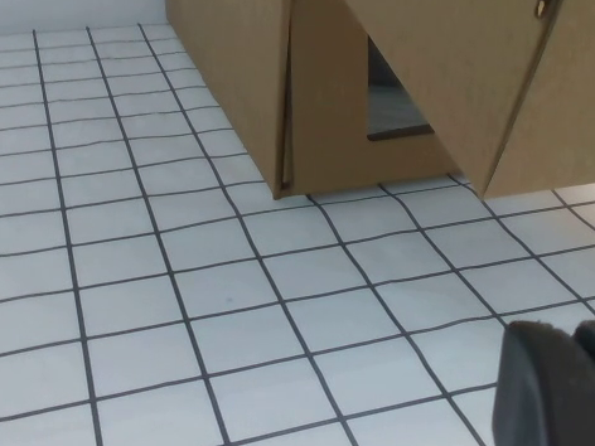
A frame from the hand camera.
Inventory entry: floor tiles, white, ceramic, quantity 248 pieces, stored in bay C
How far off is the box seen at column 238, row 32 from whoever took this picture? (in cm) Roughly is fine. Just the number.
47
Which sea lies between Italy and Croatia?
The Adriatic Sea lies between Italy and Croatia.
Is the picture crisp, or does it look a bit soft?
A bit soft and grainy
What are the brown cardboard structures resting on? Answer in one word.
Floor
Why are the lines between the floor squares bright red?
The lines between the squares are actually dark, not bright red.
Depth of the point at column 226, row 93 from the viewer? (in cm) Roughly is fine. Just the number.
53
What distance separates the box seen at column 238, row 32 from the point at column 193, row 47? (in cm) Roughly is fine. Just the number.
15
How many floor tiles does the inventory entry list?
248 pieces
